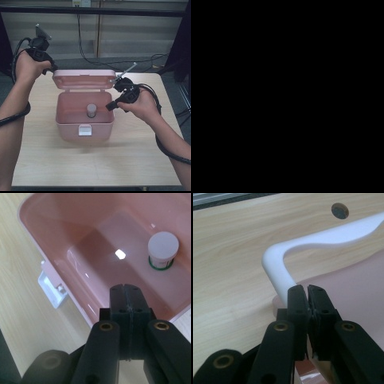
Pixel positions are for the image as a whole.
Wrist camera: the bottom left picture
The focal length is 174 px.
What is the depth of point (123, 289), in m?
0.118
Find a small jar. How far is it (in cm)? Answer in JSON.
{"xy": [162, 250], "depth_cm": 23.1}
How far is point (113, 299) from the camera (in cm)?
9.5
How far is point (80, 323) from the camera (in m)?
0.290
